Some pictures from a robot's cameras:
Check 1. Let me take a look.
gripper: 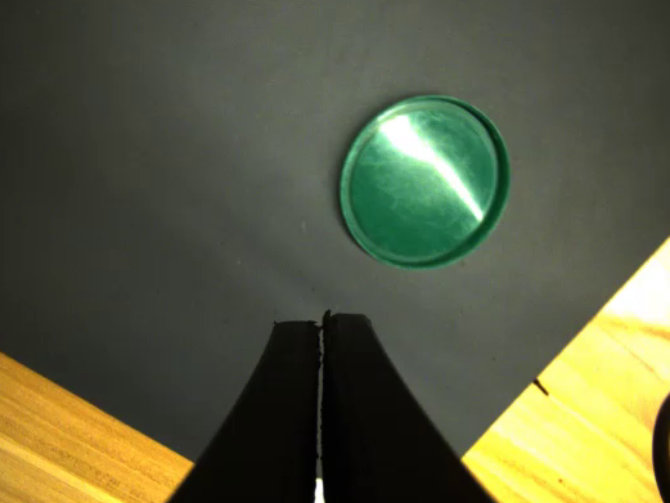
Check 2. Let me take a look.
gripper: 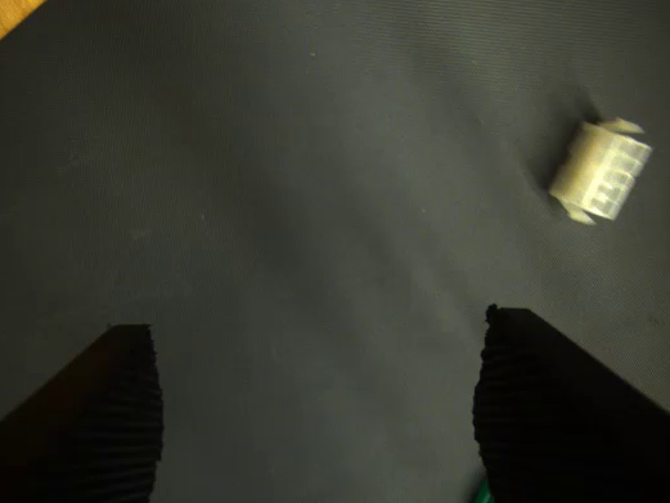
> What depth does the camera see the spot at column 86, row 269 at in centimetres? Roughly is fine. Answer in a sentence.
I'd say 26cm.
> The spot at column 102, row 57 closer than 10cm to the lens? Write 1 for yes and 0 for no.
0
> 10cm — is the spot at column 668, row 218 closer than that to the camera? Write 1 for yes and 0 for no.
0
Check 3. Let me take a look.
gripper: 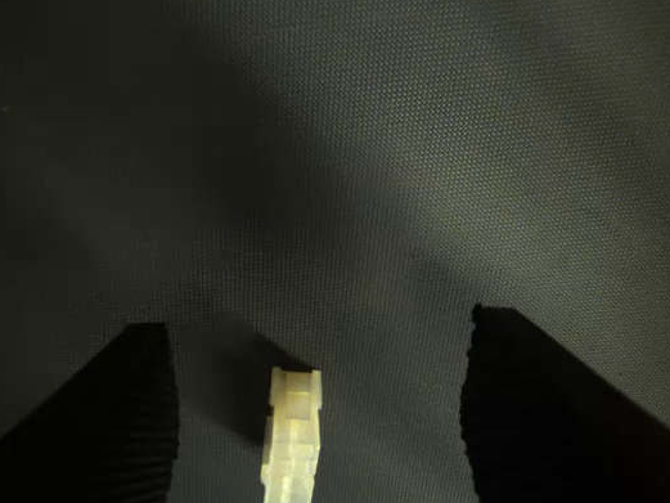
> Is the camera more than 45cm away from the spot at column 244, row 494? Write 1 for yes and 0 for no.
0
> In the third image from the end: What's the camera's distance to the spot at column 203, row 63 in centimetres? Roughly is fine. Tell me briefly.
30cm.
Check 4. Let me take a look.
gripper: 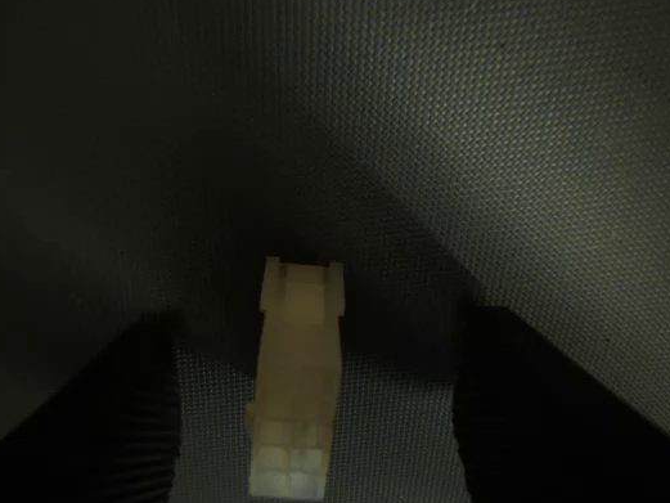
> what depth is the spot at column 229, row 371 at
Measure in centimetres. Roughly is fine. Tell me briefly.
About 13cm.
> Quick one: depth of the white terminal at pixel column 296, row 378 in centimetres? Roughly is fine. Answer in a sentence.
It's roughly 11cm from the lens.
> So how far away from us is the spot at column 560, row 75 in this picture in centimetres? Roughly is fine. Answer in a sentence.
The spot at column 560, row 75 sits about 11cm away.
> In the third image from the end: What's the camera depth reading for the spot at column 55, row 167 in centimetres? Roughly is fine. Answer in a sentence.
Its depth is about 25cm.
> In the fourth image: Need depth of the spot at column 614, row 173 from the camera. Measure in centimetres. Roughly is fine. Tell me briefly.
Close to 12cm.
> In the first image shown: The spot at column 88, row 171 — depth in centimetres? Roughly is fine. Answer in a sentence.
I'd estimate 30cm.
